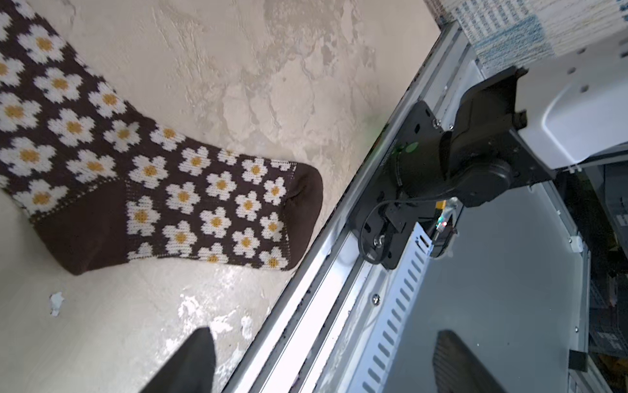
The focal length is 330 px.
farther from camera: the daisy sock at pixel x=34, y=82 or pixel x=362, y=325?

pixel x=362, y=325

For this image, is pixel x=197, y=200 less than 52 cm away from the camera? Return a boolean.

true

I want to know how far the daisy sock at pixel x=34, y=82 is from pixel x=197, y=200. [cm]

10.5 cm

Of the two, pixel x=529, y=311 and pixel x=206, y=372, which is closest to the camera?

pixel x=206, y=372

